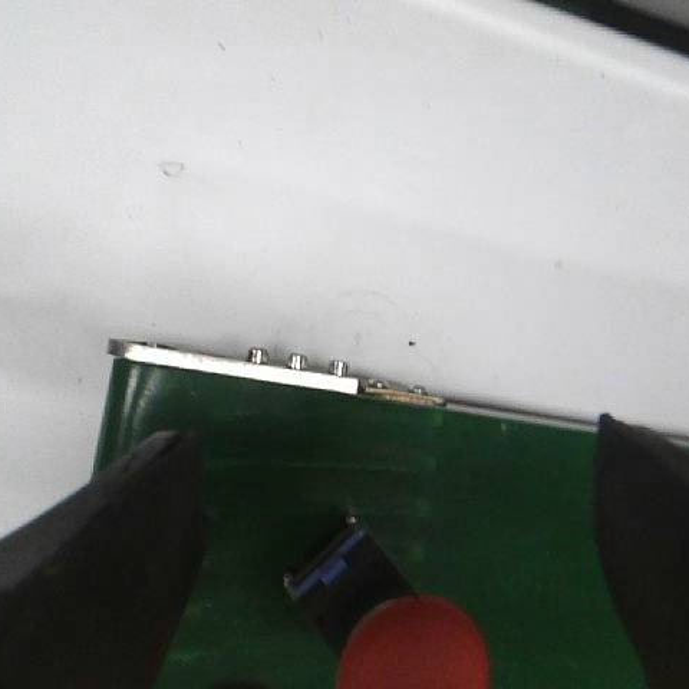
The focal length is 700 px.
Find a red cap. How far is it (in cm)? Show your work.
Location: (418, 642)
Opposite edges: (348, 642), (484, 642)
Size in the image = 484 - 348 = 136 px
Physical size ≈ 3.4 cm
Depth = focal length × physical size / size in the image = 700 × 3.4 / 136 = 17.5 cm
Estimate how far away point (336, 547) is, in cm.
23.0
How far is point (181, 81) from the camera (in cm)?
29.2
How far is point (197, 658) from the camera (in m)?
0.225
